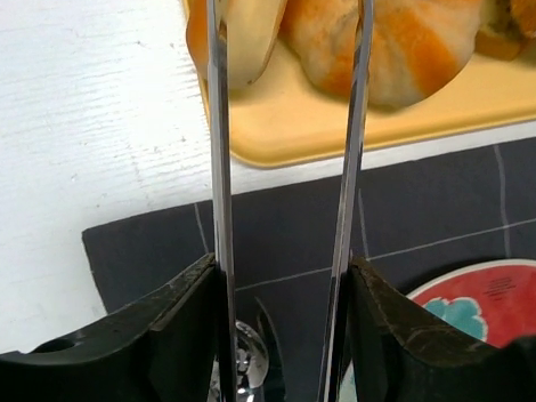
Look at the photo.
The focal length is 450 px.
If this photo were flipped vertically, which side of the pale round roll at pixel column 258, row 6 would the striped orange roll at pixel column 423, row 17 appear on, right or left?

right

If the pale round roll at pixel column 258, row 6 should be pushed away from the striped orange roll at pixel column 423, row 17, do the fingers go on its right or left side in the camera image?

right

